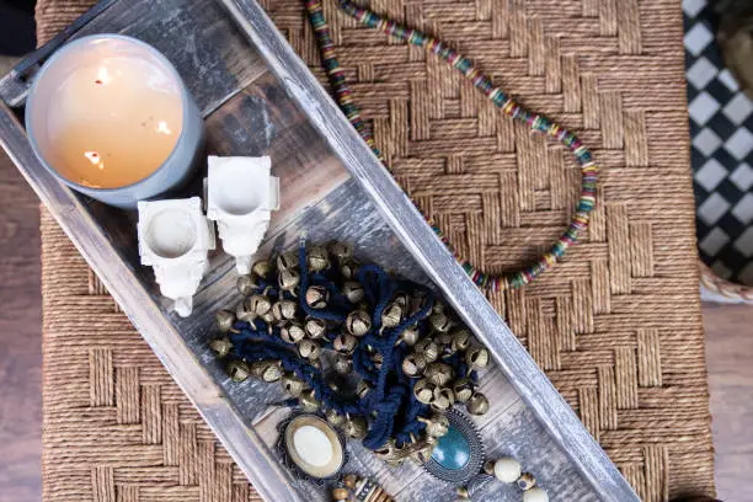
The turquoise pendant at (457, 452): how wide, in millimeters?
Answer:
I'd say 32 mm.
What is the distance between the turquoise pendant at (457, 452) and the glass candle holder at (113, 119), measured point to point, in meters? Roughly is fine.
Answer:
roughly 0.29 m
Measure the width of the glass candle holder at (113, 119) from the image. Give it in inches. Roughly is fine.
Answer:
Approximately 4 in.
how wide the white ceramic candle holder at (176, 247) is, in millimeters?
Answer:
Around 42 mm across.
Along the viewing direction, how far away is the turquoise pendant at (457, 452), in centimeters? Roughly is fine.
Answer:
Maybe 66 cm.
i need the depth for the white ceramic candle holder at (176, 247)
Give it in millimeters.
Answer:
I'd say 596 mm.
